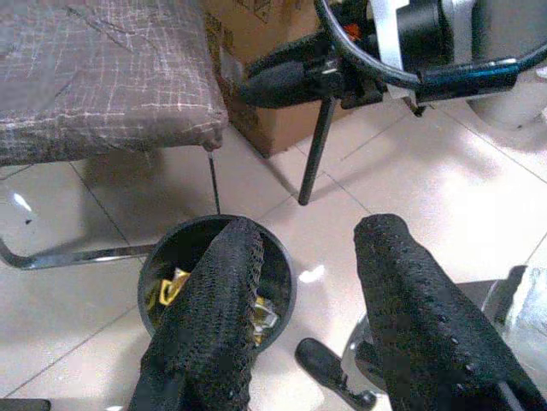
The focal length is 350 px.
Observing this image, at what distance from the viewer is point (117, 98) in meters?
0.499

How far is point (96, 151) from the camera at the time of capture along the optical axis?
50.3cm

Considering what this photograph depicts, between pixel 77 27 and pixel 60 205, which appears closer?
pixel 77 27

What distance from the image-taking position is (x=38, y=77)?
0.513 meters

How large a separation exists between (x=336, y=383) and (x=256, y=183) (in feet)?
1.716

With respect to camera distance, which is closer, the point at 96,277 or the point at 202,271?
the point at 202,271

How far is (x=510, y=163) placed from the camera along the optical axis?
44.47 inches

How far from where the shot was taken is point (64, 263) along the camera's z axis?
0.787 m

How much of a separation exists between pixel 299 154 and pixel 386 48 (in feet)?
2.810

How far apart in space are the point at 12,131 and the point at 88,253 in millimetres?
410

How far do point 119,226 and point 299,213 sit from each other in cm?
45.5

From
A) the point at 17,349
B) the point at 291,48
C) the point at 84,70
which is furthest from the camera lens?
the point at 17,349

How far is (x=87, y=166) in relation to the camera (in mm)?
927

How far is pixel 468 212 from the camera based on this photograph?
3.269 feet

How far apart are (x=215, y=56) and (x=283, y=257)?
0.606 meters

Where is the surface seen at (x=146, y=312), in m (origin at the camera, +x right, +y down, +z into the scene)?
(-0.194, 0.159, 0.518)

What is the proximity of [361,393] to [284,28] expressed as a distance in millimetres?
722

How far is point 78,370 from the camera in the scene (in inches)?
27.19

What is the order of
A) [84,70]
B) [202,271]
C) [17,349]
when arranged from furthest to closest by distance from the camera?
[17,349] > [84,70] > [202,271]

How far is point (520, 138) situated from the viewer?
47.32 inches

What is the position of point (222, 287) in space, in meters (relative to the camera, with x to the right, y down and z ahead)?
(-0.011, 0.016, 0.068)

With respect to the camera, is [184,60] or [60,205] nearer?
[184,60]

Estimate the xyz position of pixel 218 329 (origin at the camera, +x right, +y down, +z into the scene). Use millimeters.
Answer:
(-10, 22, 62)
